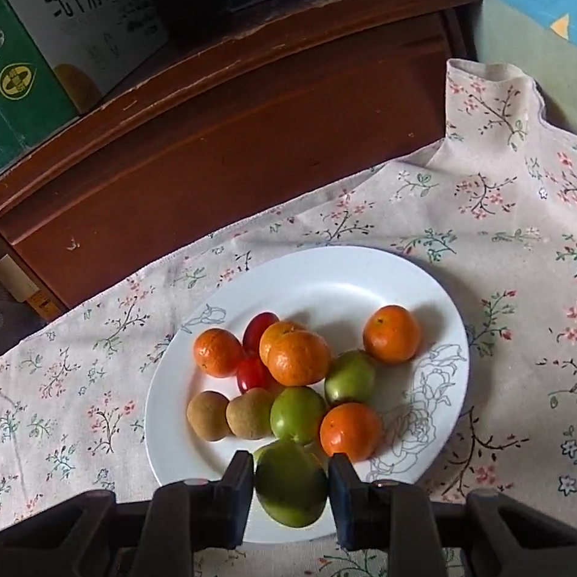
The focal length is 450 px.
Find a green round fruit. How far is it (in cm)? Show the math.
Pixel: (291, 488)
Edges: (290, 441), (290, 527)
Span in the image = 527 - 441 = 86 px
Real span ≈ 2.7 cm
Depth = focal length × real span / span in the image = 450 × 2.7 / 86 = 14.1 cm
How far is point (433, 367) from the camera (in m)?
0.231
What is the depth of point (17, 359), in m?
0.422
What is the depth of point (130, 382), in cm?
33.5
